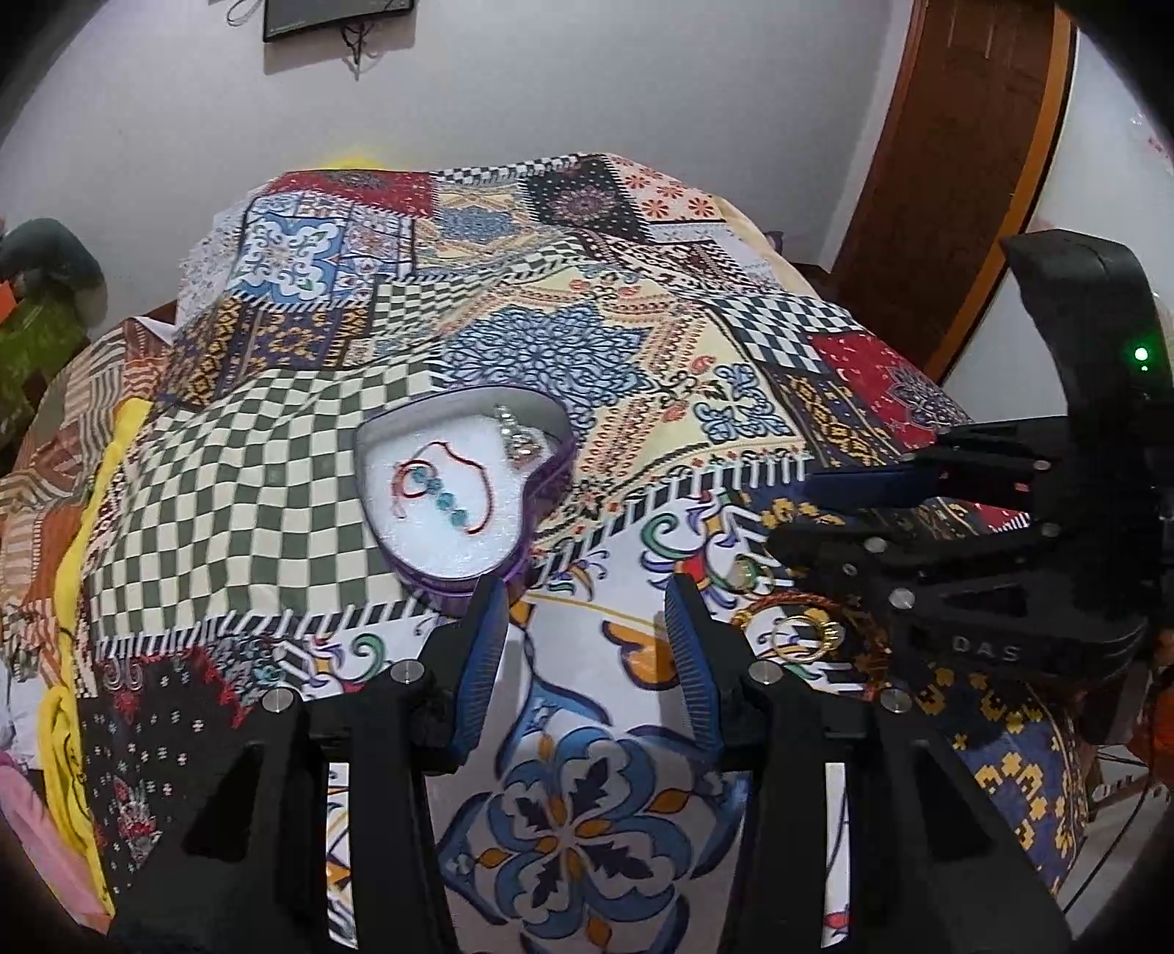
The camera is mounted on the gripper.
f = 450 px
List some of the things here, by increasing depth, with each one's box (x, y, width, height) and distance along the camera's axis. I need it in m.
- purple heart-shaped box: [355, 386, 220, 230]; 0.186 m
- silver jewelry piece: [495, 404, 46, 63]; 0.194 m
- yellow cloth: [712, 196, 108, 102]; 0.521 m
- yellow cloth: [316, 148, 80, 22]; 0.908 m

